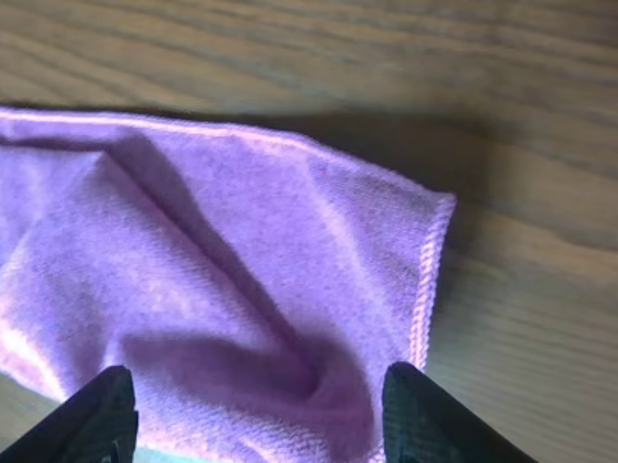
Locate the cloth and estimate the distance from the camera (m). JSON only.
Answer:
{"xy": [181, 293], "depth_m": 0.217}

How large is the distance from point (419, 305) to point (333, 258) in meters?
0.041

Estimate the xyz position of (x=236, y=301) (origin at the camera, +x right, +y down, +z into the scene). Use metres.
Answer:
(-0.033, 0.031, 0.219)

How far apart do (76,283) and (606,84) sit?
0.226 m

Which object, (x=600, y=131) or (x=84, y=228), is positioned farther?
(x=84, y=228)

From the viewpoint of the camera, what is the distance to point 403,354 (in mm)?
196

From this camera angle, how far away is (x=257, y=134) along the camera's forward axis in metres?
0.212

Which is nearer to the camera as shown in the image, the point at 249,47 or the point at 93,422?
the point at 93,422

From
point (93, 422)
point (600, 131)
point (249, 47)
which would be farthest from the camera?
point (249, 47)

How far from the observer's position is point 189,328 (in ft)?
0.718

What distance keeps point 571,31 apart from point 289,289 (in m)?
0.144

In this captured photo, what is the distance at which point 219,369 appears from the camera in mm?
213

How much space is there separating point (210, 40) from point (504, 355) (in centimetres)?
18.1

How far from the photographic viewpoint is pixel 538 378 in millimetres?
205

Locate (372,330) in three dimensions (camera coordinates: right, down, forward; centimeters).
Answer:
(2.5, 4.0, 20.4)

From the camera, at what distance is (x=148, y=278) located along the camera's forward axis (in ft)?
0.714

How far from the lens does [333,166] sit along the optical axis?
20.1 cm

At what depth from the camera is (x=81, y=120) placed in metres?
0.236
